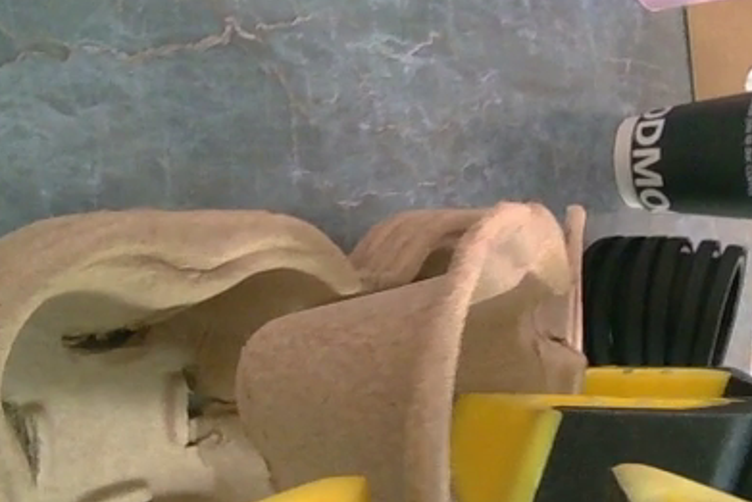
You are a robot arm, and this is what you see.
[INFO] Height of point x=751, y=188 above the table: 8.8 cm
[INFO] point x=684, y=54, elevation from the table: 0.0 cm
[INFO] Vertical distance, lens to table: 20.3 cm
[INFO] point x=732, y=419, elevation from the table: 16.4 cm
